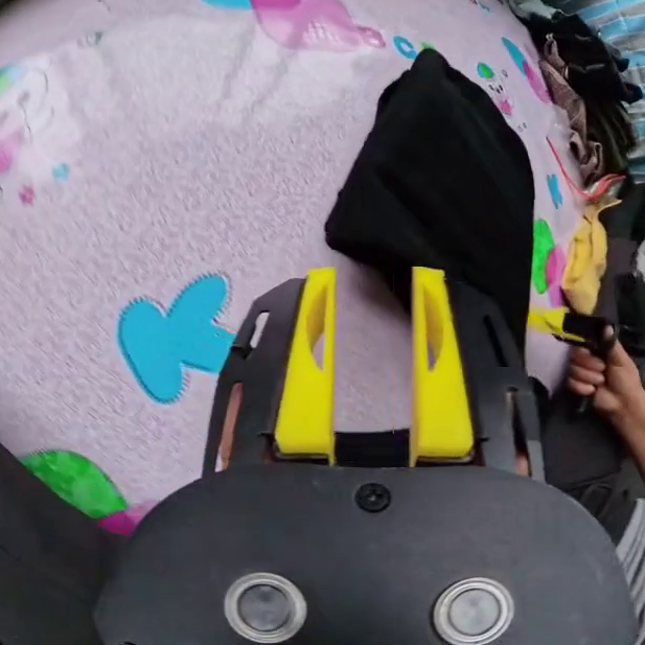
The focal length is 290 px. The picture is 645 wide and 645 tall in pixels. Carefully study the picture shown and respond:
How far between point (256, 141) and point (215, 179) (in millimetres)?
58

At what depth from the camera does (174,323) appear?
23.2 cm

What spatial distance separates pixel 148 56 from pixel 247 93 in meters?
0.12

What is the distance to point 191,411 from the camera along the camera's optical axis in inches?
9.49

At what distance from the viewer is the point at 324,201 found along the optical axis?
28.5 cm

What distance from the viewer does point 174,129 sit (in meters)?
0.22

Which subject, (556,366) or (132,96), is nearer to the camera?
(132,96)

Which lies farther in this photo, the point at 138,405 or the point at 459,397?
the point at 138,405

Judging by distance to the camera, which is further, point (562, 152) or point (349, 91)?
point (562, 152)

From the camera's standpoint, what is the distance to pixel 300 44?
0.26 meters

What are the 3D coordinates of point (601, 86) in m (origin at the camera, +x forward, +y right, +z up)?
(0.460, 0.913, 0.757)

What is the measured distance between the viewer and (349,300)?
0.29 meters

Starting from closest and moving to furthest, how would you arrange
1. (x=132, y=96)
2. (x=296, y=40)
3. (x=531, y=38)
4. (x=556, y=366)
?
1. (x=132, y=96)
2. (x=296, y=40)
3. (x=556, y=366)
4. (x=531, y=38)

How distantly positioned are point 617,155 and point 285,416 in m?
1.28

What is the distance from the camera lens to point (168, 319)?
230 millimetres

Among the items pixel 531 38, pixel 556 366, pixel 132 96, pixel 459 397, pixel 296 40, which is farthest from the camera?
pixel 531 38

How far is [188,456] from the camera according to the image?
0.775 ft

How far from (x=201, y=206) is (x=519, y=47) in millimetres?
1158

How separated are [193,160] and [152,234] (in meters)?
0.08

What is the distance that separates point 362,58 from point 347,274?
31.0cm

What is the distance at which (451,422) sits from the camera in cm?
6.7

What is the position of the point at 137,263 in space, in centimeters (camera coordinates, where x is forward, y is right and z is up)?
(21.4, -15.2, 4.1)

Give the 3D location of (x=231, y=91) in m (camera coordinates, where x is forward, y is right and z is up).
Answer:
(0.234, -0.102, 0.226)
